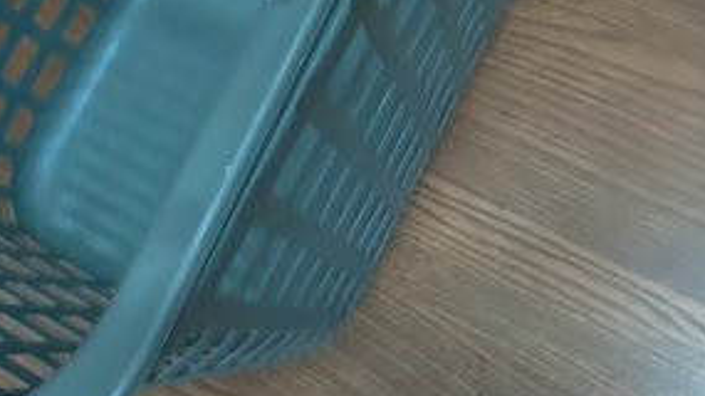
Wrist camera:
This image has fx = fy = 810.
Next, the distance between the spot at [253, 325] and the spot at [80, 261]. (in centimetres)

about 22.3 centimetres

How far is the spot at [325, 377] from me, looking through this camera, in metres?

about 0.457 metres

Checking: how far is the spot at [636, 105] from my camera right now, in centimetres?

about 43.9 centimetres

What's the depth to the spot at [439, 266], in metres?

about 0.451 metres

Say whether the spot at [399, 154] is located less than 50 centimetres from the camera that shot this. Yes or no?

yes

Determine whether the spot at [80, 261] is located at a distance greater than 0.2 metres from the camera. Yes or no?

yes

